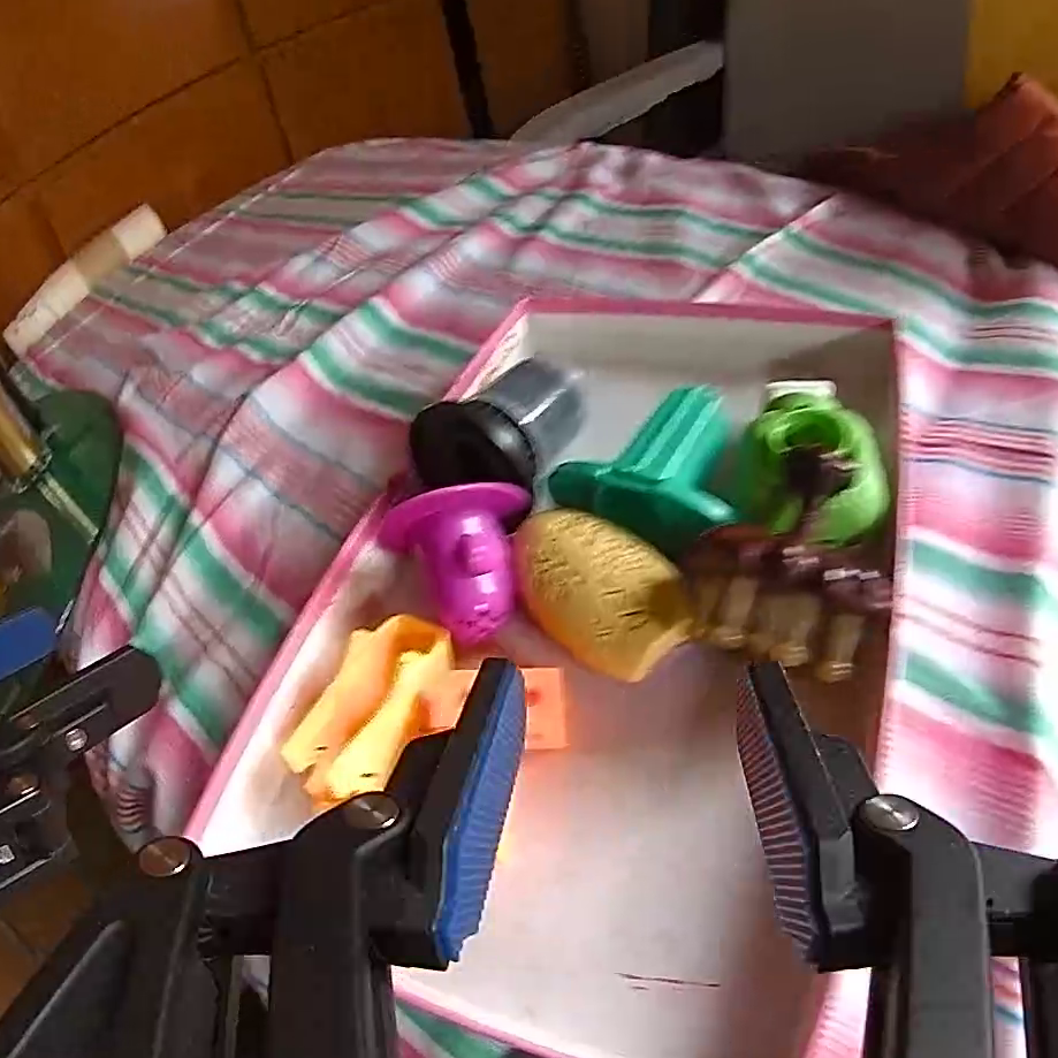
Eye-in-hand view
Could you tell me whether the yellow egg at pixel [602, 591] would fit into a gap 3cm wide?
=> No.
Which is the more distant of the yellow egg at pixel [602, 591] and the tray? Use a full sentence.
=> Ranking the yellow egg at pixel [602, 591] and the tray by depth, the farther comes out as the yellow egg.
